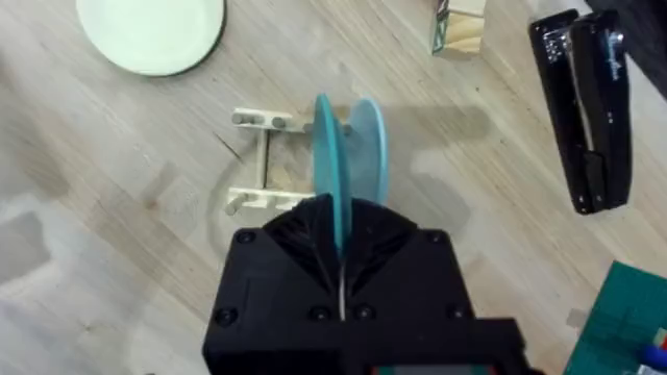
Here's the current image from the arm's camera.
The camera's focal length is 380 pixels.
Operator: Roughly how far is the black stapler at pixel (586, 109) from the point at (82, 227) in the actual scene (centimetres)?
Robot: 44.3cm
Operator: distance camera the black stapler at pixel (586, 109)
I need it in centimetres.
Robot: 31.8cm
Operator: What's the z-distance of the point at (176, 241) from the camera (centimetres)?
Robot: 34.1cm
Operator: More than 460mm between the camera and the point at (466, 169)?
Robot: no
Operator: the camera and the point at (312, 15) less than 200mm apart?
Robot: no
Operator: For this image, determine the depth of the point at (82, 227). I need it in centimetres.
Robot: 33.4cm
